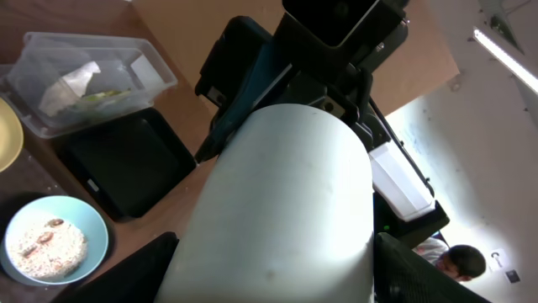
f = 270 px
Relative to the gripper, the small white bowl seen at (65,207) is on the left.
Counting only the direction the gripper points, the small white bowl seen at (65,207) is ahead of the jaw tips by 25 cm.
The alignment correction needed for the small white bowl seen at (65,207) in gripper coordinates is 30 cm left and 18 cm down.
